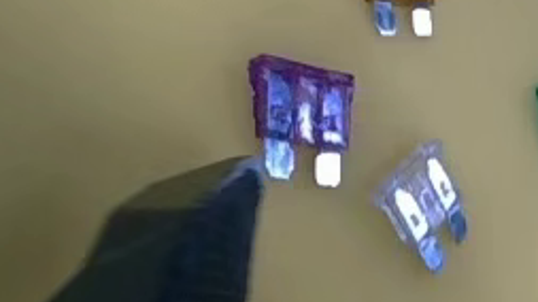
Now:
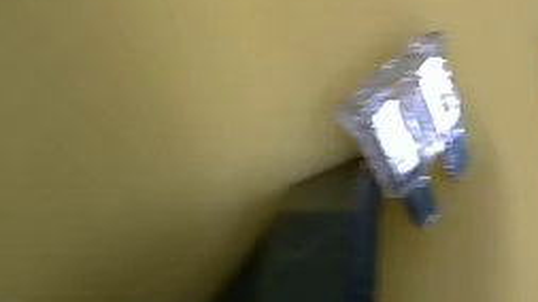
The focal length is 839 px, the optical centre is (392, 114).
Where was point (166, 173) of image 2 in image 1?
[262, 299]
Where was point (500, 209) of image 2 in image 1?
[497, 243]
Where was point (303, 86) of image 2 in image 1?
[335, 212]
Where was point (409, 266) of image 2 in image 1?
out of view
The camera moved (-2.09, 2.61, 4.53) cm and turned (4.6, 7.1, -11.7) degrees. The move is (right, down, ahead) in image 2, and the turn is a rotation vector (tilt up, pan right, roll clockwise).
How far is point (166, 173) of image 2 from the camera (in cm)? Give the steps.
Same point in image 1: (262, 299)
Lens distortion: small
With the camera's turn undone = (262, 299) rotated by (-4.6, -7.1, 11.7) degrees = (106, 335)
Disparity in y = 335 − 173 = 162 px
Pixels from centre = 335 − 114 = 221 px
Depth = (focal length × move down − pixels from centre × move ahead) / disparity = (839 × 2.61 − 221 × 4.53) / 162 = (2189.79 − 1001.13) / 162 = 1188.66 / 162 = 7.3 cm
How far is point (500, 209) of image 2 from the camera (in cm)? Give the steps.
Same point in image 1: (497, 243)
Lens distortion: small
With the camera's turn undone = (497, 243) rotated by (-4.6, -7.1, 11.7) degrees = (359, 320)
Disparity in x = 359 − 500 = -141 px
Pixels from centre = 359 − 392 = -33 px
Depth = (focal length × move right − pixels from centre × move ahead) / disparity = (839 × (-2.09) − (-33) × 4.53) / (-141) = (-1753.51 − (-149.49)) / (-141) = -1604.02 / (-141) = 11.4 cm
